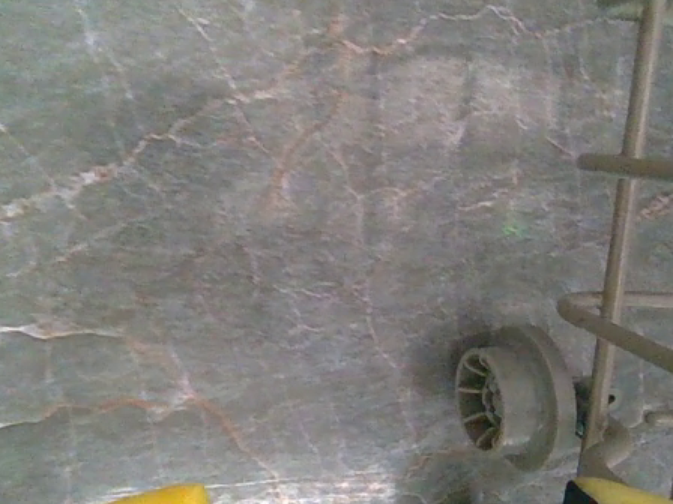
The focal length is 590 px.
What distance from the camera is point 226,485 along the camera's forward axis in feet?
0.48

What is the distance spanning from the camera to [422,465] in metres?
0.16

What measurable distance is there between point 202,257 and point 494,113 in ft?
0.26

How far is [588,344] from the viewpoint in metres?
0.17

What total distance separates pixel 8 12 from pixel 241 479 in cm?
11.2

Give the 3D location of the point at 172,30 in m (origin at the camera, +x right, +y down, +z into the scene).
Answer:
(-0.033, -0.044, 0.124)

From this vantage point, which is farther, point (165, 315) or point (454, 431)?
point (454, 431)

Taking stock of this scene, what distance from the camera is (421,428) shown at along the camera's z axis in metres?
0.16

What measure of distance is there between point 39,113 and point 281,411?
8.4cm

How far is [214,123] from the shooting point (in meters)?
0.13

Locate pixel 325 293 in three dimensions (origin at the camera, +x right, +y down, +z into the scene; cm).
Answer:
(-0.3, 1.0, 14.3)

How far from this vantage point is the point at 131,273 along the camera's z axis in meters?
0.13

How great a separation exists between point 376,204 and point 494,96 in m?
0.04

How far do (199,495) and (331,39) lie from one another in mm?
97

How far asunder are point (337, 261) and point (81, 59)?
67mm

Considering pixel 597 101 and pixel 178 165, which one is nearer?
pixel 178 165

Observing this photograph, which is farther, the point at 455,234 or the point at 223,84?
the point at 455,234

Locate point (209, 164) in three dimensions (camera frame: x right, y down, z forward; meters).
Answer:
(-0.027, -0.019, 0.131)

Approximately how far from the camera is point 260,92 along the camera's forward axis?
5.16 inches

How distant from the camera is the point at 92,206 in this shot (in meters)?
0.13

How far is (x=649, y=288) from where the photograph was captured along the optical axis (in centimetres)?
17.0
